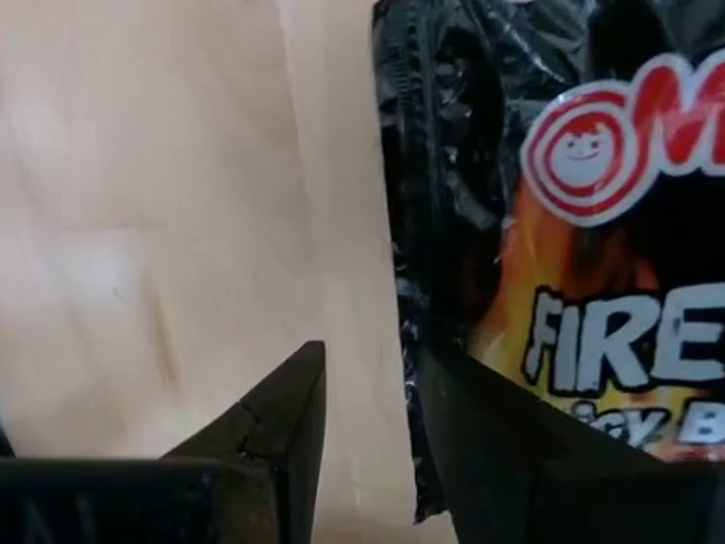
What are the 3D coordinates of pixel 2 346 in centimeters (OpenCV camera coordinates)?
(-14.8, 3.1, 18.7)

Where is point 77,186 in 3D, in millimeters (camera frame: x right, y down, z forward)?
(-86, -26, 140)

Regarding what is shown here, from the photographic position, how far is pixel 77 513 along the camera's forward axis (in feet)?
0.111

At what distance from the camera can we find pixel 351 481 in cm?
14.8

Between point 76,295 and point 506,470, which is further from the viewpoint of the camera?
point 76,295

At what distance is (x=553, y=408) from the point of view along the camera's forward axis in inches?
2.90

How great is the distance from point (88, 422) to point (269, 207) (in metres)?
0.133

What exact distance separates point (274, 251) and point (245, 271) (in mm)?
12

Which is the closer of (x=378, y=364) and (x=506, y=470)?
(x=506, y=470)

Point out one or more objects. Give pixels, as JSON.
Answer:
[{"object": "black Fire Noodle packet", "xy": [594, 259]}]

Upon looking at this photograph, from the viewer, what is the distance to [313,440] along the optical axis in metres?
0.079

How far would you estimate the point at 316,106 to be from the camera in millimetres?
107

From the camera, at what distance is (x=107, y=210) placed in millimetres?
139

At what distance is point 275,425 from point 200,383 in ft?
0.325

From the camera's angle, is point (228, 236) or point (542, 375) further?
point (228, 236)

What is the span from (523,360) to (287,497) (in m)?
0.061

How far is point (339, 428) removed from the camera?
5.56 inches

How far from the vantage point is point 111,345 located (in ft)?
0.533
